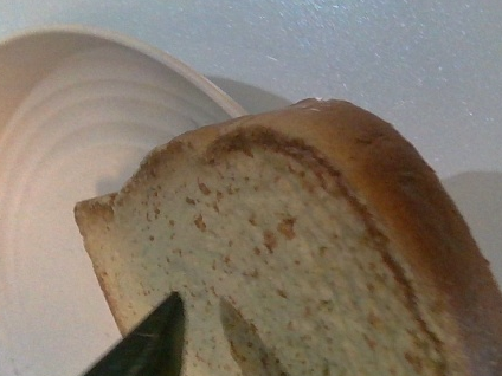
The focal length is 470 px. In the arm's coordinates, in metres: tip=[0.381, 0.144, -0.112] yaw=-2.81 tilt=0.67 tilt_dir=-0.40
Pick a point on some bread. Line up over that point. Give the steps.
Bread: at (313, 273)
Where the gripper would land: (327, 311)
Offset right in the picture ≈ 0.007 m (measured in the arm's xy plane; from this camera angle, the point appears left of the landing spot)
Offset up in the picture ≈ 0.014 m
Picture right, in the arm's axes = (cos(yaw), sin(yaw)) = (cos(-2.81), sin(-2.81)) = (-0.946, -0.326)
Picture up, in the arm's axes = (-sin(yaw), cos(yaw)) = (0.326, -0.946)
Move = offset right × picture right + offset up × picture up = 0.007 × (-0.946, -0.326) + 0.014 × (0.326, -0.946) = (-0.002, -0.016) m
Goal = tip + move = (0.381, 0.144) + (-0.002, -0.016) = (0.379, 0.128) m
Length of the move = √((-0.002)² + (-0.016)²) = 0.016 m
Lined up to begin with (within 0.02 m)? 0.016 < 0.02, so yes
